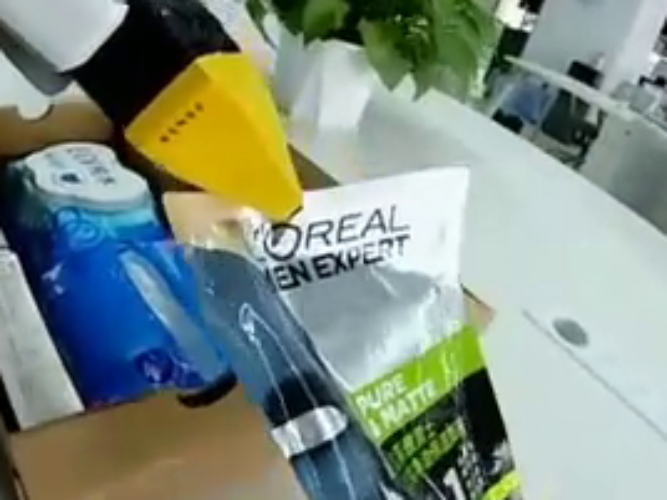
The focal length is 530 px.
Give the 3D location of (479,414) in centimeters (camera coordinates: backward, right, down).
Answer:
(-15.3, 4.5, 5.0)

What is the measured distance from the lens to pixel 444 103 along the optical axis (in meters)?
1.118

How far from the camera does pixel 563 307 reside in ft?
1.611

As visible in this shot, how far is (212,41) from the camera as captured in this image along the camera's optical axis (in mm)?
120

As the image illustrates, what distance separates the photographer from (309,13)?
1.765 ft

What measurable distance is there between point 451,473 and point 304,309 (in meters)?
0.065

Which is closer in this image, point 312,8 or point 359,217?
point 359,217

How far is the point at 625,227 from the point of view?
0.806 meters

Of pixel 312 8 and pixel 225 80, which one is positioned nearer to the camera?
pixel 225 80

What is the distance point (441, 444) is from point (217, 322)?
0.072 m

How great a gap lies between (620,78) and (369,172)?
5.317 metres

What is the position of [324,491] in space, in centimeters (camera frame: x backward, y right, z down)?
(-12.4, -0.2, 6.1)

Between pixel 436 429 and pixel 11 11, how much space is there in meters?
0.152

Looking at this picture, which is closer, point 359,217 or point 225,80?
point 225,80

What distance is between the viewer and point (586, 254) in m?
0.628

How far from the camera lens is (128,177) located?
1.080 feet

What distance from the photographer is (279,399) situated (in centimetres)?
12.9

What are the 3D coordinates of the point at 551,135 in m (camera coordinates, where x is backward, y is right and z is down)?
(-4.197, 1.874, -1.009)

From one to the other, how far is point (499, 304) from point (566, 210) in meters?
0.384

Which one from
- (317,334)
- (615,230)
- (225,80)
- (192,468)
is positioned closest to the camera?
(225,80)

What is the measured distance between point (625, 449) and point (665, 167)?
829mm

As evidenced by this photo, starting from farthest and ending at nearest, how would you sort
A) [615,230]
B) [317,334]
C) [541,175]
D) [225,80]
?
[541,175] → [615,230] → [317,334] → [225,80]

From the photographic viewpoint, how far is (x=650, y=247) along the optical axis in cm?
76.5
